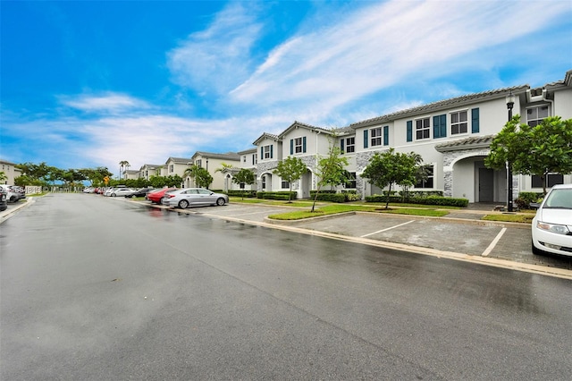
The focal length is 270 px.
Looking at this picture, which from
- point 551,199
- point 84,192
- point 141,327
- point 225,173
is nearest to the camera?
point 141,327

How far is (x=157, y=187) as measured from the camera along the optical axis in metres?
46.1

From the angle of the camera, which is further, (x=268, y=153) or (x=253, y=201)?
(x=268, y=153)

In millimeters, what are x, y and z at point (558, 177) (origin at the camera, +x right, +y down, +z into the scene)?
(15965, -760, 15562)

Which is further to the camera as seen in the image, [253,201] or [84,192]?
[84,192]

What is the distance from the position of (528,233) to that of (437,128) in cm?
1308

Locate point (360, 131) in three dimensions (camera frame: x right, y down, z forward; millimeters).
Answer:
(7077, -5551, 25156)

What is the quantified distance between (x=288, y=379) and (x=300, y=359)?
317 millimetres

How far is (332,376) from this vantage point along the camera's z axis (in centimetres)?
246

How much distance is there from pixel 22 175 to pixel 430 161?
9488 centimetres

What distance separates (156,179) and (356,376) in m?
47.1

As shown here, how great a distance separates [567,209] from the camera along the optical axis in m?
6.21

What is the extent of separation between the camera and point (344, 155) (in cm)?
2789

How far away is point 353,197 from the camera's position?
77.5 ft

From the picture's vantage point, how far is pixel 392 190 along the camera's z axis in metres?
21.7

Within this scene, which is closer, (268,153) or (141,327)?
(141,327)

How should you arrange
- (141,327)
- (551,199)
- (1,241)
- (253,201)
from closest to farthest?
(141,327) → (551,199) → (1,241) → (253,201)

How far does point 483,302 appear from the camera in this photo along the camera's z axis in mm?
4027

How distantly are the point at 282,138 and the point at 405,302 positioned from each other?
28.9m

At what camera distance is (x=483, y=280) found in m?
5.01

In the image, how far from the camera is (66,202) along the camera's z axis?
29.0 metres

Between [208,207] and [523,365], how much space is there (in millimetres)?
21081

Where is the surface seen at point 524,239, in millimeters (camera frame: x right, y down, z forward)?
(7449, 1523, 8297)
